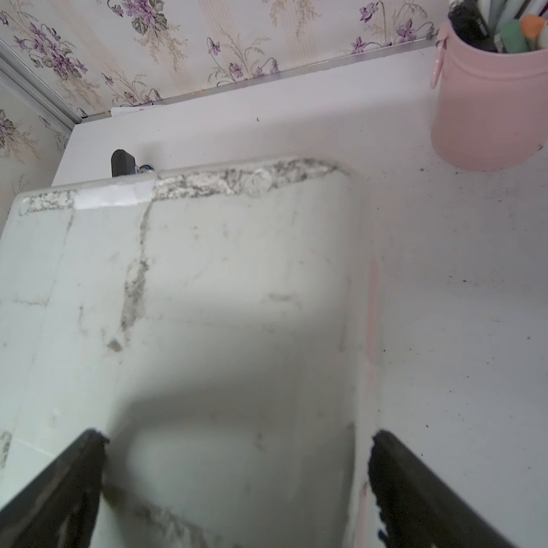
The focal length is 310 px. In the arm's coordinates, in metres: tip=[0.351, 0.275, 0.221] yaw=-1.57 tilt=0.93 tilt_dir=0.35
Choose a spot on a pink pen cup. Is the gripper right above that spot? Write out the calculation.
Pink pen cup: at (502, 94)
Where the gripper would land: (233, 447)
Gap right in the image ≈ 0.153 m
Gap up in the image ≈ 0.208 m
Image right, in the arm's axes = (cos(yaw), sin(yaw)) = (cos(-1.57), sin(-1.57)) = (0.001, -1.000)
Image up, in the arm's axes = (-sin(yaw), cos(yaw)) = (1.000, 0.001)
Move = gap right × image right + gap up × image up = 0.153 × (0.001, -1.000) + 0.208 × (1.000, 0.001) = (0.208, -0.153) m
Goal = tip + move = (0.351, 0.275) + (0.208, -0.153) = (0.559, 0.122) m
Length of the move = √(0.208² + (-0.153)²) = 0.258 m
Lined up (within 0.02 m)? 0.258 ≥ 0.02, so no
